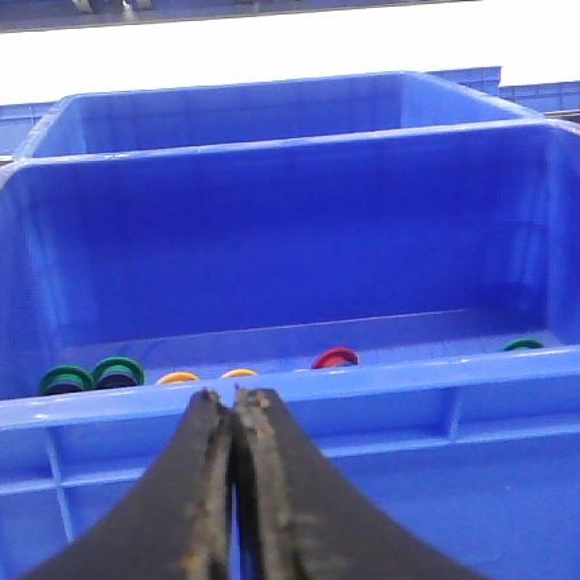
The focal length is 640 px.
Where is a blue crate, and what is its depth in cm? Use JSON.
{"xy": [148, 119], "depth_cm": 79.1}
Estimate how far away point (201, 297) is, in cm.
53.3
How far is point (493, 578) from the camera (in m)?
0.263
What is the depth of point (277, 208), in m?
0.506
